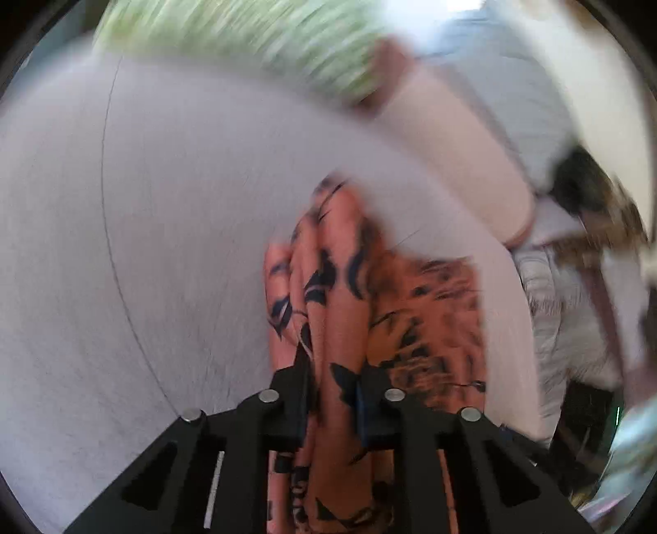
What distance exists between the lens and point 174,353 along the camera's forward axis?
0.111 m

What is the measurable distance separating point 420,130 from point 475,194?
0.877 feet

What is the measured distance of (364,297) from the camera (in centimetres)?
10.4

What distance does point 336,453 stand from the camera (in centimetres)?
7.5

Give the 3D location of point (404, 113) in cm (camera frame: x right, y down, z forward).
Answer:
(16.6, -35.6, 44.2)

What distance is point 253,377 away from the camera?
0.431 feet

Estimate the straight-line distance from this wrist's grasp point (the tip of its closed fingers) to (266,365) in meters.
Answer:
0.040

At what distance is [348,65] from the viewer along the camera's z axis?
289mm

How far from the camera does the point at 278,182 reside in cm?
21.3

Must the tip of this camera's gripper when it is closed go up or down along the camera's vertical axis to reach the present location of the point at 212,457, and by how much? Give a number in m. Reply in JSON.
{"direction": "down", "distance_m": 0.020}

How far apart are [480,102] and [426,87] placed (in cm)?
22.9

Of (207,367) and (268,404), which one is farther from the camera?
(207,367)

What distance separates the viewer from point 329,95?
34.7 cm

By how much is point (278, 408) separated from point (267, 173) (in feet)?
0.649

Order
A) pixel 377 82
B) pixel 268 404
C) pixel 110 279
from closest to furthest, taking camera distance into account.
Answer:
pixel 268 404 < pixel 110 279 < pixel 377 82

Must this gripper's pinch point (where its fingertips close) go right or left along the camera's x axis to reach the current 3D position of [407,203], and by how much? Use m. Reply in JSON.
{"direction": "right", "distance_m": 0.121}

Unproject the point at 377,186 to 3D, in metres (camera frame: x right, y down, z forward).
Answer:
(0.068, -0.123, 0.320)

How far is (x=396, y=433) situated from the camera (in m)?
0.062

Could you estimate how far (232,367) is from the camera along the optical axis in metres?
0.127

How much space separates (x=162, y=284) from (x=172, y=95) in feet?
0.730

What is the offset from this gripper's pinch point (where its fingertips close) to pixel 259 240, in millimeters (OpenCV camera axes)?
(-48, -62, 45)

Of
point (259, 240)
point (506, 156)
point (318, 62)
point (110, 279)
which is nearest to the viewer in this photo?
point (110, 279)

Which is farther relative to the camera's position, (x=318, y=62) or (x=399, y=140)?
(x=399, y=140)

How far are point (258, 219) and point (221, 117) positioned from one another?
0.138 meters

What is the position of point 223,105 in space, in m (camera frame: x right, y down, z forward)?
(-0.115, -0.192, 0.216)

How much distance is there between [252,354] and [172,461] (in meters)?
0.091
